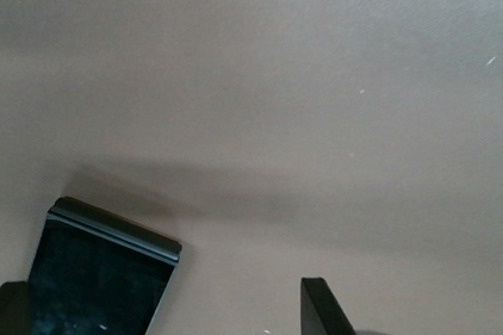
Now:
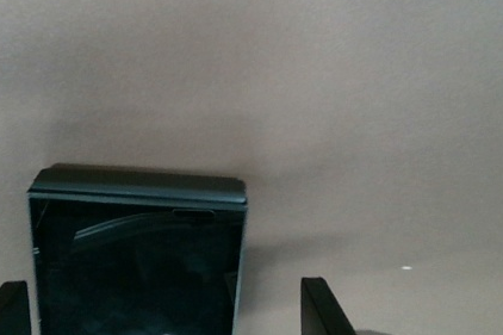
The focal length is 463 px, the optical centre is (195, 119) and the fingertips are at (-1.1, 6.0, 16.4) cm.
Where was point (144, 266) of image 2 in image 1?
[103, 278]
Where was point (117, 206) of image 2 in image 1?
[99, 238]
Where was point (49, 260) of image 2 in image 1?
[45, 256]
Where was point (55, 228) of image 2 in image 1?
[55, 238]
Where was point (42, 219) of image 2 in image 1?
[49, 231]
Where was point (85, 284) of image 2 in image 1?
[61, 278]
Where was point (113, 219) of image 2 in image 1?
[94, 245]
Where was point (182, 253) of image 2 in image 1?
[129, 278]
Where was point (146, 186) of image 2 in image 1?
[122, 232]
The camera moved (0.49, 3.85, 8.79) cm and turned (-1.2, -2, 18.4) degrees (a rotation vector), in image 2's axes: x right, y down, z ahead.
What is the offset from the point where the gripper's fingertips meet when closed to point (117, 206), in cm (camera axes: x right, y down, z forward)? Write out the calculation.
Same point in image 1: (99, 238)
Lens distortion: small
Corrected for the turn = (99, 238) rotated by (1.2, 2, -18.4) degrees = (156, 249)
Parallax in y = 249 - 206 = 43 px
Pixels from centre = 249 - 119 = 130 px
Depth = (focal length × move down - pixels from centre × move ahead) / parallax = (463 × 3.85 - 130 × 8.79) / 43 = (1782.55 - 1142.7) / 43 = 639.85 / 43 = 14.9 cm
Right of the camera = (x - centre x) × depth / focal length = (117 - 195) × 14.9 / 463 = -2.5 cm
Down from the camera = (y - centre y) × depth / focal length = (206 - 119) × 14.9 / 463 = 2.8 cm
Offset = (right, down, depth) - fingertips = (-2.5, 2.8, 14.9) - (-1.1, 6.0, 16.4) = (-1.4, -3.2, -1.5) cm
Would closing now pinch that exact spot? no
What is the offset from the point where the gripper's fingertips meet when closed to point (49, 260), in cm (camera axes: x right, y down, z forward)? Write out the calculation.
Same point in image 1: (45, 256)
Lens distortion: small
Corrected for the turn = (45, 256) rotated by (1.2, 2, -18.4) degrees = (112, 282)
Parallax in x = 112 - 49 = 63 px
Pixels from centre = 112 - 195 = -83 px
Depth = (focal length × move right - pixels from centre × move ahead) / parallax = (463 × 0.49 - (-83) × 8.79) / 63 = (226.87 - (-729.57)) / 63 = 956.44 / 63 = 15.2 cm
Right of the camera = (x - centre x) × depth / focal length = (49 - 195) × 15.2 / 463 = -4.8 cm
Down from the camera = (y - centre y) × depth / focal length = (260 - 119) × 15.2 / 463 = 4.6 cm
Offset = (right, down, depth) - fingertips = (-4.8, 4.6, 15.2) - (-1.1, 6.0, 16.4) = (-3.7, -1.4, -1.2) cm
Would closing now pinch that exact spot? maybe
